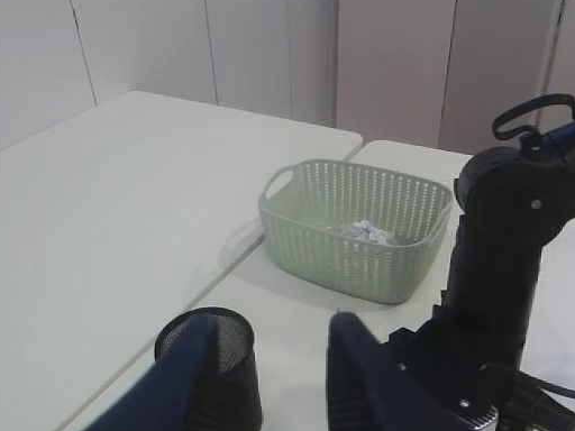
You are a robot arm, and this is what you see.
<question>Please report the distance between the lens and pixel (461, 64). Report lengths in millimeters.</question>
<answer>About 1915 millimeters.</answer>
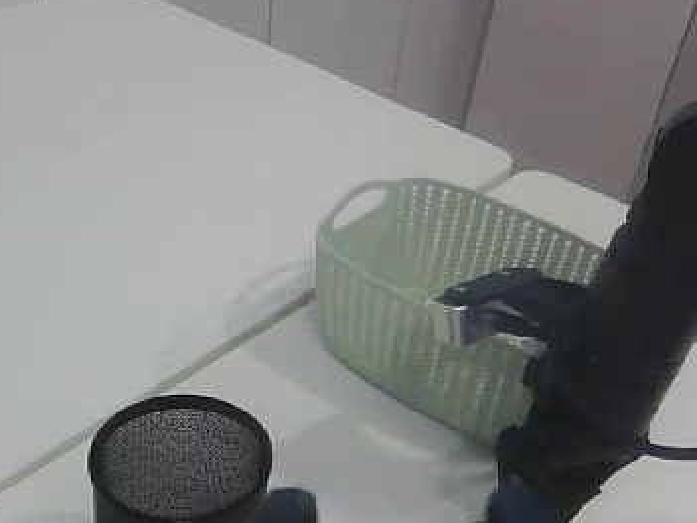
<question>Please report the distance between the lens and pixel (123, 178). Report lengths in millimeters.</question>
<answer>About 866 millimeters.</answer>
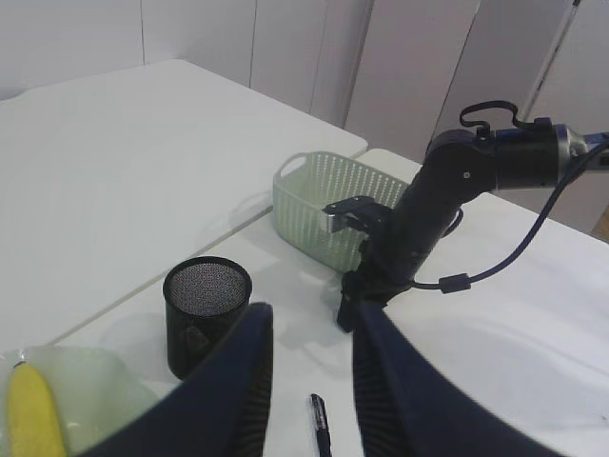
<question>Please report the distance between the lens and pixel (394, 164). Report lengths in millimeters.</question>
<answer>About 951 millimeters.</answer>
